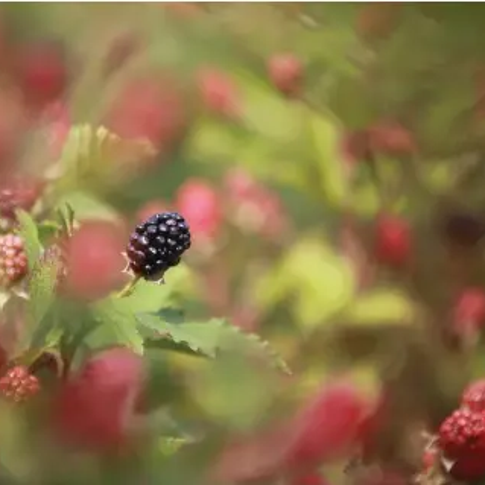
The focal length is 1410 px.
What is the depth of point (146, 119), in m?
0.358
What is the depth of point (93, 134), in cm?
35.7
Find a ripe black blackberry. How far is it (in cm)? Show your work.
Location: (158, 245)
Opposite edges: (136, 274), (181, 216)
Apparent span = √((181 - 136)² + (274 - 216)²) = 73 px
Physical span ≈ 1.8 cm
Distance from the camera = focal length × physical span / apparent span = 1410 × 1.8 / 73 = 34.8 cm
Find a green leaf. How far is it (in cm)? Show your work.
Location: (207, 336)
Opposite edges: (137, 318), (285, 362)
Apparent span = √((285 - 137)² + (362 - 318)²) = 154 px
Physical span ≈ 3.9 cm
Distance from the camera = focal length × physical span / apparent span = 1410 × 3.9 / 154 = 35.7 cm
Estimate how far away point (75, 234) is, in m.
0.355
